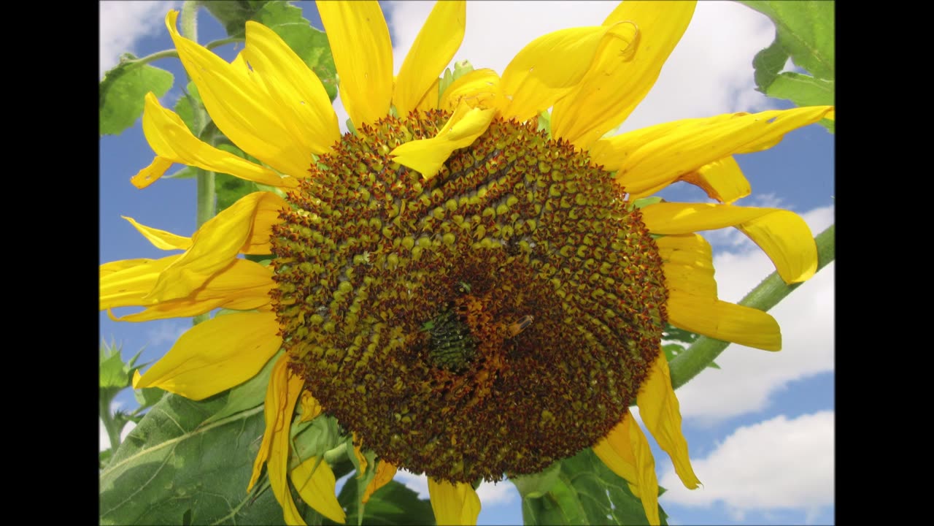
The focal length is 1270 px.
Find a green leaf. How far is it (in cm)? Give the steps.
Position in the image: (187, 469)
Edge pixels: (101, 482), (254, 458)
Apparent span = √((254 - 101)² + (482 - 458)²) = 155 px
True span ≈ 7.2 cm
Distance = focal length × true span / apparent span = 1270 × 7.2 / 155 = 59.0 cm
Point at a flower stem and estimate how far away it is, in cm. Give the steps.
Position in the image: (751, 299)
Edge pixels: (673, 378), (833, 238)
Apparent span = √((833 - 673)² + (378 - 238)²) = 213 px
True span ≈ 10.1 cm
Distance = focal length × true span / apparent span = 1270 × 10.1 / 213 = 60.2 cm
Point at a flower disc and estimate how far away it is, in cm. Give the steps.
Position in the image: (469, 299)
Edge pixels: (273, 240), (654, 356)
Apparent span = √((654 - 273)² + (356 - 240)²) = 398 px
True span ≈ 15.9 cm
Distance = focal length × true span / apparent span = 1270 × 15.9 / 398 = 50.7 cm
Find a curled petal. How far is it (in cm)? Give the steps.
Position in the image: (693, 145)
Edge pixels: (594, 162), (831, 109)
Apparent span = √((831 - 594)² + (162 - 109)²) = 243 px
True span ≈ 10.2 cm
Distance = focal length × true span / apparent span = 1270 × 10.2 / 243 = 53.3 cm
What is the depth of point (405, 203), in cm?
49.6
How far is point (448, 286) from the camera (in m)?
0.49
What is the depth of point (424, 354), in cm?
50.5
